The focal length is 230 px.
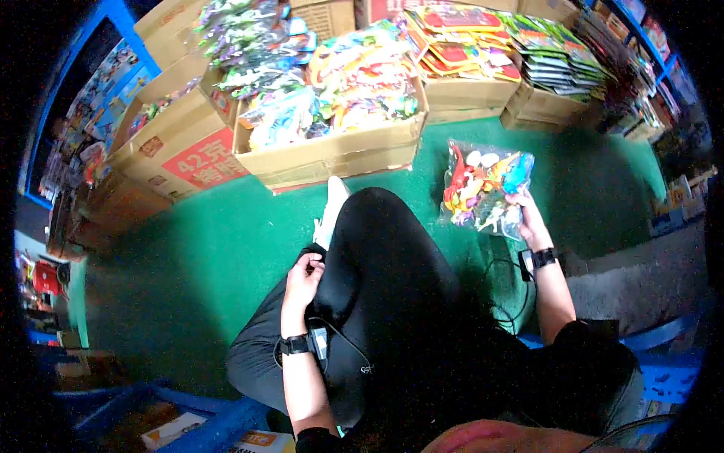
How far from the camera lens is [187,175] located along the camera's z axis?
24.06 inches

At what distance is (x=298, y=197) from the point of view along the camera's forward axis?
28.55 inches

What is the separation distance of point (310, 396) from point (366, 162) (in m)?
0.598

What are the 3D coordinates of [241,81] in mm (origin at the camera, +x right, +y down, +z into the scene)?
(-330, -391, 433)

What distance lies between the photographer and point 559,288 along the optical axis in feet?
1.143

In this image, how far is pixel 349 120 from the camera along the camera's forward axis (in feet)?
2.043

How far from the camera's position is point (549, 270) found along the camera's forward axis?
1.232ft

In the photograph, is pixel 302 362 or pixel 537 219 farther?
pixel 537 219

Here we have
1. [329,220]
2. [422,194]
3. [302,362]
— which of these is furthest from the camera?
[422,194]

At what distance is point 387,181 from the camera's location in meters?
0.728

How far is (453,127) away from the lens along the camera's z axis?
2.514 feet

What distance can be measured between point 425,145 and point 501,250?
43.7 cm

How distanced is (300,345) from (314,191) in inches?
19.00

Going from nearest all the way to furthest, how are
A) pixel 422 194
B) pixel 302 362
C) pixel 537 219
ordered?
pixel 302 362
pixel 537 219
pixel 422 194

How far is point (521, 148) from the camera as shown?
763 mm

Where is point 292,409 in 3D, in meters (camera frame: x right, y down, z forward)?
(-0.150, 0.342, 0.333)

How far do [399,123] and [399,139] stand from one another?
0.152ft

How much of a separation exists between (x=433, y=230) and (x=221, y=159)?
72.4cm

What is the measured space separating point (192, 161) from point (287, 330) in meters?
0.605

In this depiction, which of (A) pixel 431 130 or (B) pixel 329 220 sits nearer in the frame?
(B) pixel 329 220

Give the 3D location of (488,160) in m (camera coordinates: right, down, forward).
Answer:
(0.300, -0.184, 0.510)

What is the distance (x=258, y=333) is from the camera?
433mm

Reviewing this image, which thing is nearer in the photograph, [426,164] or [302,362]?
[302,362]
